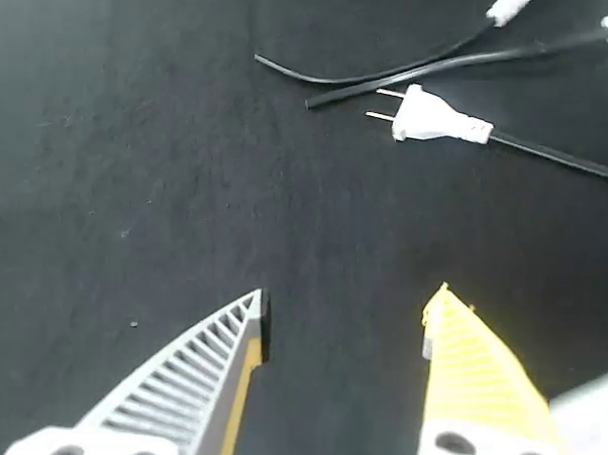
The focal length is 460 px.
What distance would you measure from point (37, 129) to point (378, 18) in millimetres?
208

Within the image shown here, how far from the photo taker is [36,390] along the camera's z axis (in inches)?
9.05

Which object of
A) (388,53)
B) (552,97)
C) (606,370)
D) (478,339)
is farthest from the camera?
(388,53)

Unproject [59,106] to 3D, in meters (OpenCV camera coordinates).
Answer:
(-0.148, -0.073, 0.274)

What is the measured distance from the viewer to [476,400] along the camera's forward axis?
3.43 inches

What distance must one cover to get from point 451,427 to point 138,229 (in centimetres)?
19.7

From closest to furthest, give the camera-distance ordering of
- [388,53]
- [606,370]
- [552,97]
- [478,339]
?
[478,339] < [606,370] < [552,97] < [388,53]

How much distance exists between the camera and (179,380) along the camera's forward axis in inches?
3.58

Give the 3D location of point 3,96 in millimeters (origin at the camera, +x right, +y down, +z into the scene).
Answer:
(-195, -85, 291)

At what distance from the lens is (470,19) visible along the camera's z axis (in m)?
0.212

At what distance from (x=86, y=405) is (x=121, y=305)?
4.9cm

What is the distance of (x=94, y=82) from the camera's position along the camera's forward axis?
0.271m

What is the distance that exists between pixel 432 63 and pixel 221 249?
130 mm

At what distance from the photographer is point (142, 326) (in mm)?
221

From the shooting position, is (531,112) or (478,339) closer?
(478,339)

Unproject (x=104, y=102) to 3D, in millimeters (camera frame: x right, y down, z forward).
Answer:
(-116, -73, 265)

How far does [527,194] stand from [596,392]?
7.5cm

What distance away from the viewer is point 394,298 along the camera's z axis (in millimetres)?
190

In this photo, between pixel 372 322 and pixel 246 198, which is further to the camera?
pixel 246 198

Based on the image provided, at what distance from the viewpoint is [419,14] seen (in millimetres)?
220

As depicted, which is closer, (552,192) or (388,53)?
(552,192)

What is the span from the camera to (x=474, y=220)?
18.9cm

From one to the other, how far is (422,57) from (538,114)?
5.7cm
